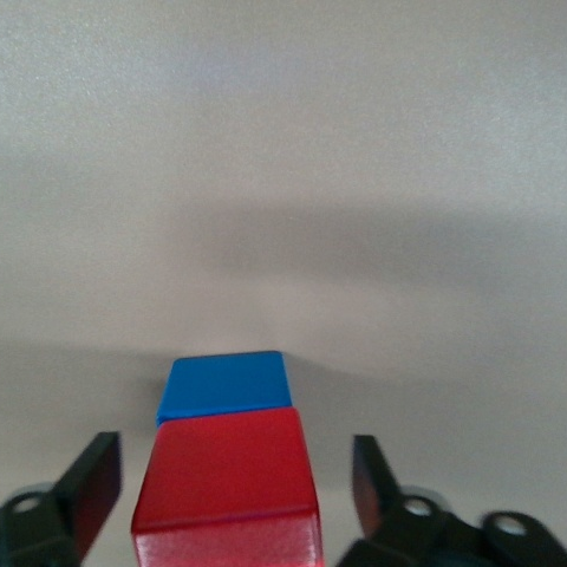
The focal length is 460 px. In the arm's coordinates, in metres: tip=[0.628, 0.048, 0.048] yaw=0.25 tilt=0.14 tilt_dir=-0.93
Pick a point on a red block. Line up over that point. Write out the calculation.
Red block: at (227, 496)
Spot straight below the gripper: (241, 451)
Offset right in the picture: about -0.004 m
Offset up in the picture: about 0.011 m (measured in the arm's xy plane; from this camera angle, the point appears below the landing spot)
Picture right, in the arm's axes = (cos(yaw), sin(yaw)) = (cos(0.25), sin(0.25)) = (0.969, 0.247)
Picture up, in the arm's axes = (-sin(yaw), cos(yaw)) = (-0.247, 0.969)
Move = offset right * picture right + offset up * picture up = -0.004 * (0.969, 0.247) + 0.011 * (-0.247, 0.969) = (-0.007, 0.010) m
Goal = tip + move = (0.628, 0.048) + (-0.007, 0.010) = (0.621, 0.058) m
Length of the move = sqrt((-0.007)^2 + 0.010^2) = 0.012 m
Already lined up (within 0.02 m)? 0.012 < 0.02, so yes
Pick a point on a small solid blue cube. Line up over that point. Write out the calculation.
Small solid blue cube: at (219, 384)
Spot straight below the gripper: (241, 451)
Offset right in the picture: about -0.008 m
Offset up in the picture: about 0.017 m
Picture right, in the arm's axes = (cos(yaw), sin(yaw)) = (cos(0.25), sin(0.25)) = (0.969, 0.247)
Picture up, in the arm's axes = (-sin(yaw), cos(yaw)) = (-0.247, 0.969)
Move = offset right * picture right + offset up * picture up = -0.008 * (0.969, 0.247) + 0.017 * (-0.247, 0.969) = (-0.012, 0.014) m
Goal = tip + move = (0.628, 0.048) + (-0.012, 0.014) = (0.616, 0.062) m
Length of the move = sqrt((-0.012)^2 + 0.014^2) = 0.018 m
Already lined up (within 0.02 m)? 0.018 < 0.02, so yes
